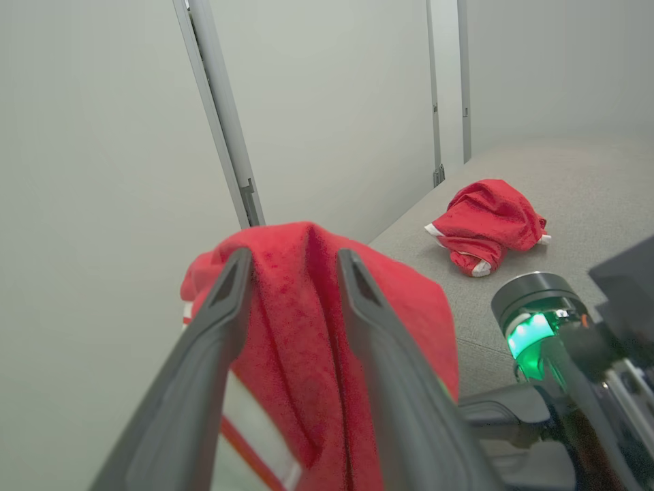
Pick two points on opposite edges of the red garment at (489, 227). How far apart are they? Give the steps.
Real size ≈ 12.7 cm
Opposite edges: (451, 259), (526, 198)
Apparent size = √((526 − 451)² + (259 − 198)²) = 97 px
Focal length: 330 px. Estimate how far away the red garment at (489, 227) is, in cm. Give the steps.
Distance = focal length × real size ÷ apparent size = 330 × 12.7 ÷ 97 = 43.2 cm
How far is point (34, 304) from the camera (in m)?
0.471
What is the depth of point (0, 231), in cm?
43.4
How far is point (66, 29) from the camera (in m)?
0.464
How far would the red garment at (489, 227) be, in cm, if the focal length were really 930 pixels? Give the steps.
Distance = focal length × real size ÷ apparent size = 930 × 12.7 ÷ 97 = 121.8 cm
